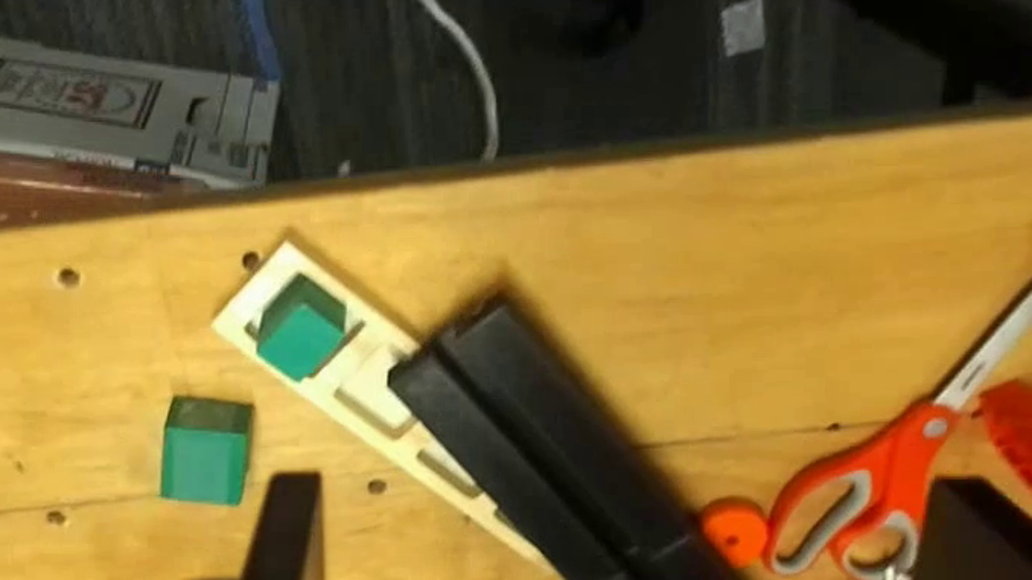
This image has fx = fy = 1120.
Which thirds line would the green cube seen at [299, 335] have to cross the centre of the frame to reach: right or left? right
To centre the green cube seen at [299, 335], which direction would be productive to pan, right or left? left
